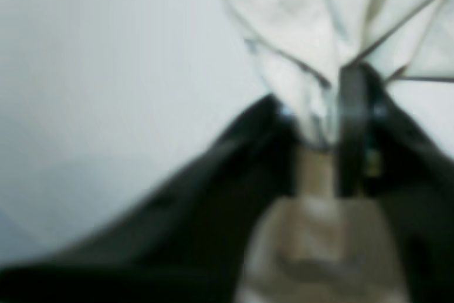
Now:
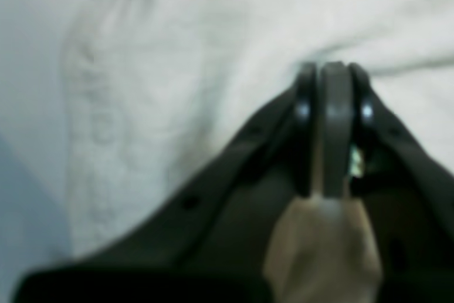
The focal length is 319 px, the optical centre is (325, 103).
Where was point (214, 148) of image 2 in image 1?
[60, 108]
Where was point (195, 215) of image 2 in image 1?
on the gripper
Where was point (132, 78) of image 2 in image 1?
out of view
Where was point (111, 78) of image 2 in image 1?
out of view
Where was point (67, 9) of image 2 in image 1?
out of view
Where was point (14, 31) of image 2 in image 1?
out of view
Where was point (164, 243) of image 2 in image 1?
on the gripper
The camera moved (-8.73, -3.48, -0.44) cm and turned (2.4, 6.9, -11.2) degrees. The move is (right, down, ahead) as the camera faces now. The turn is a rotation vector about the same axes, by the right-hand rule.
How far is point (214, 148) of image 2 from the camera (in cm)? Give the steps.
In image 1: (60, 108)
Lens distortion: small
Without the rotation = (60, 108) rotated by (-2.4, -6.9, 11.2) degrees = (-8, 61)
Parallax in x = -8 - 214 = -222 px
Pixels from centre = -8 - 325 = -333 px
Depth = (focal length * move right - pixels from centre * move ahead) / parallax = (319 * (-8.73) - (-333) * (-0.44)) / (-222) = (-2784.87 - 146.52) / (-222) = -2931.39 / (-222) = 13.2 cm
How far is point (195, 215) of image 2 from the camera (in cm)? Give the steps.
In image 1: it moves with the camera, so can't triangulate
Depth ≈ 6.0 cm
